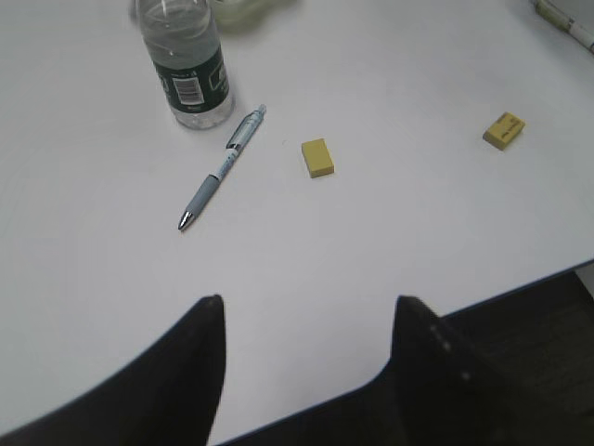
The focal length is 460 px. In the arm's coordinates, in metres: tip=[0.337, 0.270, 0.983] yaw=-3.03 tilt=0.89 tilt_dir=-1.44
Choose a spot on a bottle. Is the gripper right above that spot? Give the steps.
Bottle: at (178, 28)
Spot straight below the gripper: (304, 416)
Gap right in the image ≈ -0.097 m
Gap up in the image ≈ 0.258 m
Image right, in the arm's axes = (cos(yaw), sin(yaw)) = (cos(-3.03), sin(-3.03)) = (-0.994, -0.111)
Image up, in the arm's axes = (-sin(yaw), cos(yaw)) = (0.111, -0.994)
Move = gap right × image right + gap up × image up = -0.097 × (-0.994, -0.111) + 0.258 × (0.111, -0.994) = (0.125, -0.246) m
Goal = tip + move = (0.337, 0.270) + (0.125, -0.246) = (0.462, 0.024) m
Distance to move = √(0.125² + (-0.246)²) = 0.276 m
Lined up (within 0.02 m)? 0.276 ≥ 0.02, so no
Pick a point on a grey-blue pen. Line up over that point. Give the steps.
Grey-blue pen: at (251, 123)
Spot straight below the gripper: (304, 416)
Gap right in the image ≈ -0.052 m
Gap up in the image ≈ 0.252 m
Image right, in the arm's axes = (cos(yaw), sin(yaw)) = (cos(-3.03), sin(-3.03)) = (-0.994, -0.111)
Image up, in the arm's axes = (-sin(yaw), cos(yaw)) = (0.111, -0.994)
Move = gap right × image right + gap up × image up = -0.052 × (-0.994, -0.111) + 0.252 × (0.111, -0.994) = (0.080, -0.245) m
Goal = tip + move = (0.337, 0.270) + (0.080, -0.245) = (0.417, 0.025) m
Distance to move = √(0.080² + (-0.245)²) = 0.258 m
Lined up already (within 0.02 m)? 0.258 ≥ 0.02, so no
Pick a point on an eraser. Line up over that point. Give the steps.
Eraser: at (316, 155)
Spot straight below the gripper: (304, 416)
Gap right in the image ≈ 0.010 m
Gap up in the image ≈ 0.208 m
Image right, in the arm's axes = (cos(yaw), sin(yaw)) = (cos(-3.03), sin(-3.03)) = (-0.994, -0.111)
Image up, in the arm's axes = (-sin(yaw), cos(yaw)) = (0.111, -0.994)
Move = gap right × image right + gap up × image up = 0.010 × (-0.994, -0.111) + 0.208 × (0.111, -0.994) = (0.013, -0.208) m
Goal = tip + move = (0.337, 0.270) + (0.013, -0.208) = (0.350, 0.062) m
Distance to move = √(0.013² + (-0.208)²) = 0.208 m
Lined up already (within 0.02 m)? 0.208 ≥ 0.02, so no
